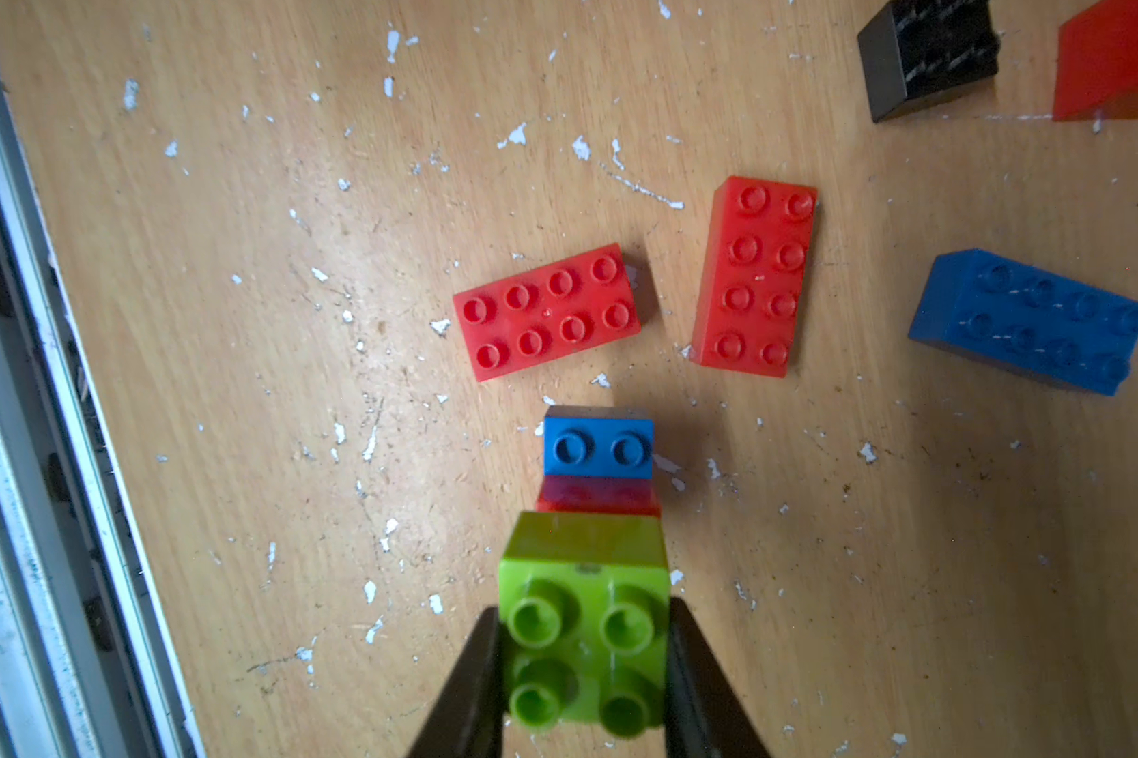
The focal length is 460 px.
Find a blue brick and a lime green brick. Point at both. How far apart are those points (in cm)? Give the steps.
Blue brick: at (1003, 312), depth: about 15.9 cm
Lime green brick: at (584, 565), depth: about 8.0 cm
Gap in the image plane: about 15.6 cm
Depth gap = 15.9 - 8.0 = 7.9 cm
Total distance = sqrt(gap in the image plane^2 + depth gap^2) = sqrt(15.6^2 + 7.9^2) = 17.5 cm
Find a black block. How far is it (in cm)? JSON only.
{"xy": [930, 45], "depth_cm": 15.3}
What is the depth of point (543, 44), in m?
0.176
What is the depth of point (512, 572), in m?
0.081
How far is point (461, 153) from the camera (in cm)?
18.1
